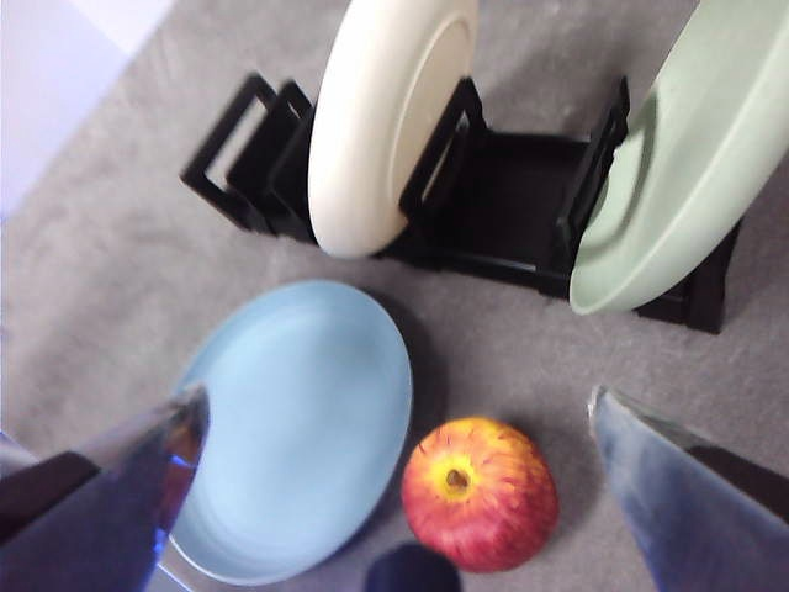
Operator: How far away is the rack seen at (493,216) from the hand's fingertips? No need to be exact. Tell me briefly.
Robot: 0.28 m away.
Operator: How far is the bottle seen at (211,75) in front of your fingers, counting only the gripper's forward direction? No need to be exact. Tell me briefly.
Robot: I don't see a bottle.
